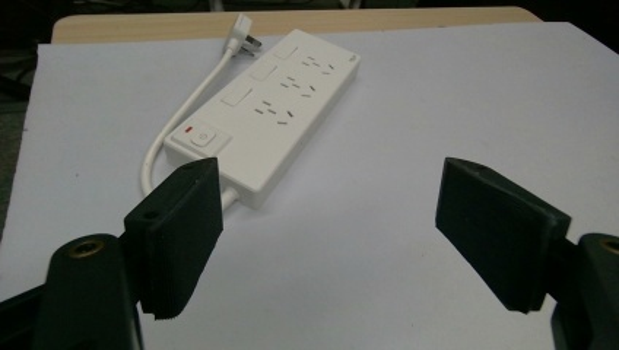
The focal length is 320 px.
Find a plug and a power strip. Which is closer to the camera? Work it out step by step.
Plug: at (241, 43), depth ~ 33.5 cm
Power strip: at (251, 127), depth ~ 25.8 cm
Depths: 25.8 < 33.5
Closer to the camera: power strip
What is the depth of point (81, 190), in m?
0.229
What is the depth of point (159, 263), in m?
0.069
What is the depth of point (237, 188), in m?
0.232
